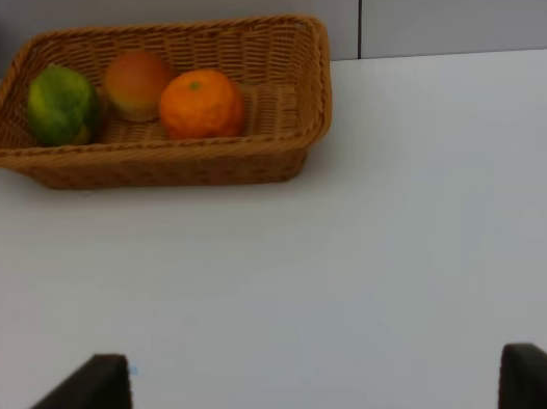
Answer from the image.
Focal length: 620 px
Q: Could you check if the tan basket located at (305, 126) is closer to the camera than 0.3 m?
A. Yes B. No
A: B
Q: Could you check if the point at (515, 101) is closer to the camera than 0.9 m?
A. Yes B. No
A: A
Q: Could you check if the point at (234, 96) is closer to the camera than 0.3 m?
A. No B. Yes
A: A
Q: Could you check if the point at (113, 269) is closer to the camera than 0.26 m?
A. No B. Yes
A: A
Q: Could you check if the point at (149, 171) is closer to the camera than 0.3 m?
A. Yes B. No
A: B
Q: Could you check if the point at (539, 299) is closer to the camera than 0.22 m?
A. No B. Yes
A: A
